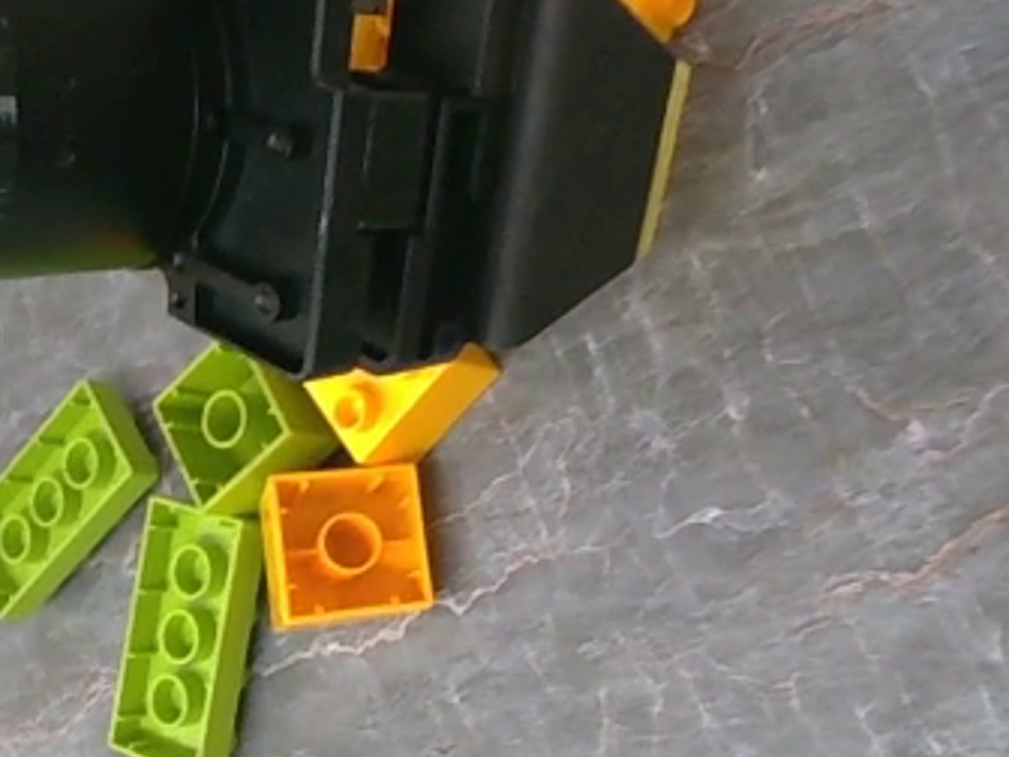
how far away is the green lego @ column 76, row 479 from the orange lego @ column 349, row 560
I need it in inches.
3.9
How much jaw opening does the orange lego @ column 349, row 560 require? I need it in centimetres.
3.3
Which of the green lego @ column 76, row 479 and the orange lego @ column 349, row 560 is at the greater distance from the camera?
green lego
